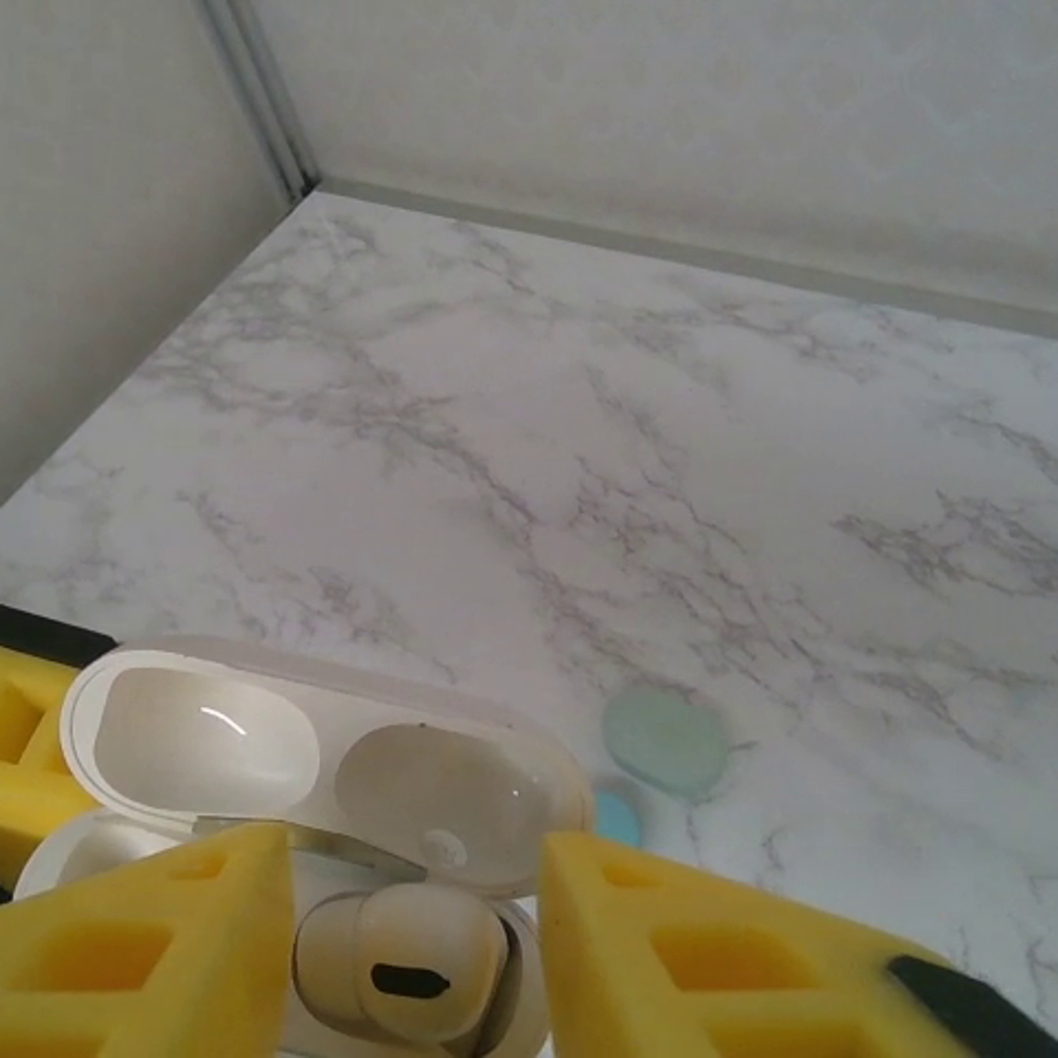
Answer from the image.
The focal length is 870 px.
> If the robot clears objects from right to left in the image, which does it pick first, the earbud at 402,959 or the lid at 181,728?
the earbud
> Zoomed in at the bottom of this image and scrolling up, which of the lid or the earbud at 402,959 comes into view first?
the earbud
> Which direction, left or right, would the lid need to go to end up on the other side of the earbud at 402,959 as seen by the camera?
right
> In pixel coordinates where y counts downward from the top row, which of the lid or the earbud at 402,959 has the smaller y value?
the lid
